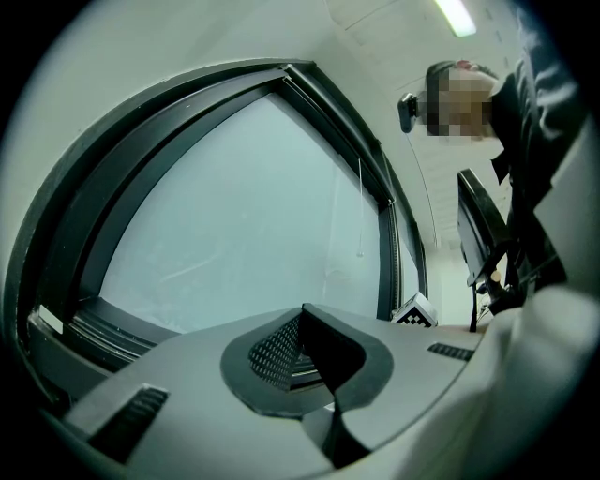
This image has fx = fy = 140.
The spot at pixel (276, 282) is how far from the camera? Round it.
About 26 cm from the camera.
From where this photo was taken, how far away is the spot at pixel (278, 241)? Round it.
Close to 29 cm.
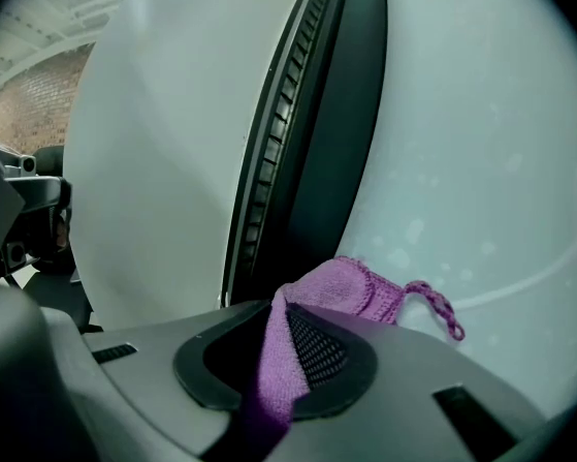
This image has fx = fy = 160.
The spot at pixel (405, 248) is how far from the camera? Round it.
About 8 cm from the camera.
From where this photo was taken, how far away is the spot at pixel (320, 202)? Round it.
Close to 12 cm.
